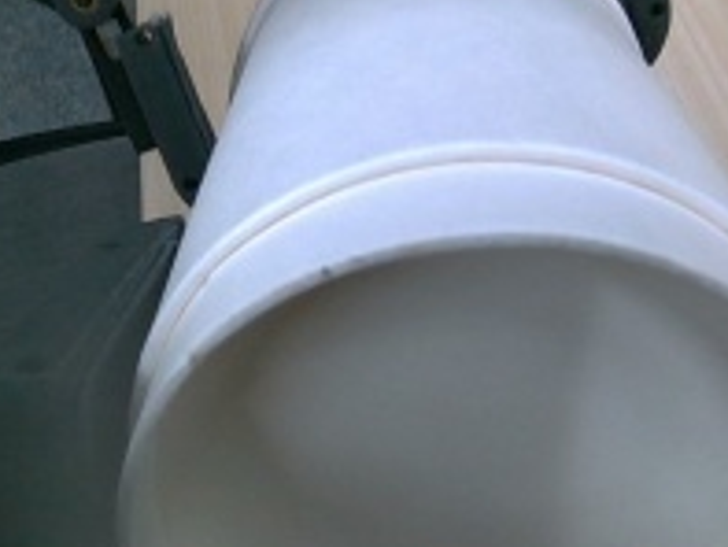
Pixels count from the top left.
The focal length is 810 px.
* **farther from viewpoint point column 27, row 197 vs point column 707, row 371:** Point column 27, row 197
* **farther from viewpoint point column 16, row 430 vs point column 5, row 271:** Point column 5, row 271
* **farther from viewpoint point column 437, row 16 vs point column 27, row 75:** Point column 27, row 75
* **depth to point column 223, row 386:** 2.9 inches
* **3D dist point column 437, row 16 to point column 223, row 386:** 1.8 inches
